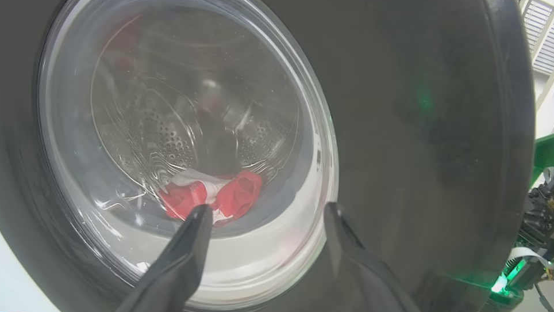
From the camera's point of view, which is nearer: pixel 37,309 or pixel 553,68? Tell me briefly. Between pixel 37,309 and pixel 553,68, the one that comes first in depth is pixel 37,309.
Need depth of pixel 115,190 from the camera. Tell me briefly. Pixel 115,190 sits 38.0 centimeters from the camera.
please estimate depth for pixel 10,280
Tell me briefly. Pixel 10,280 has a depth from the camera of 36.9 centimeters.
